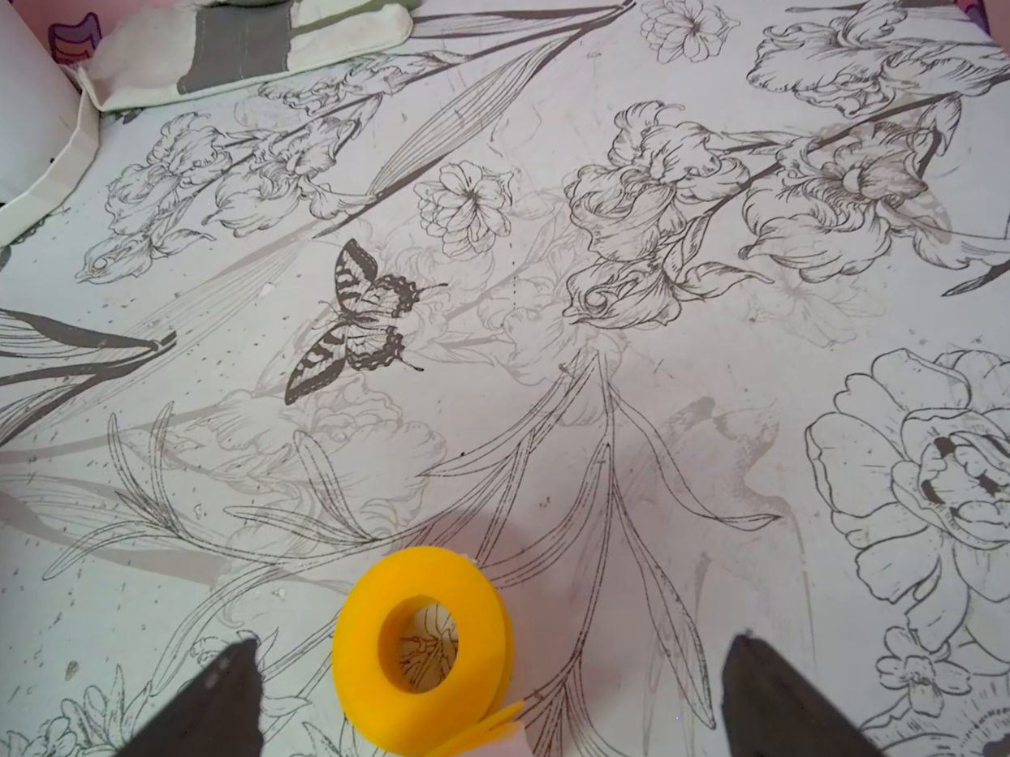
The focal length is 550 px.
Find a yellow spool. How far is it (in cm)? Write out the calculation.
Pixel: (405, 722)
Endpoints: (339, 695), (502, 599)
Span in the image = √((502 - 339)² + (695 - 599)²) = 189 px
Actual span ≈ 5.9 cm
Distance from the camera = focal length · actual span / span in the image = 550 · 5.9 / 189 = 17.2 cm
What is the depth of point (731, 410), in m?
0.225
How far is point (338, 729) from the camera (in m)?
0.194
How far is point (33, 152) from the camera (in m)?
0.337
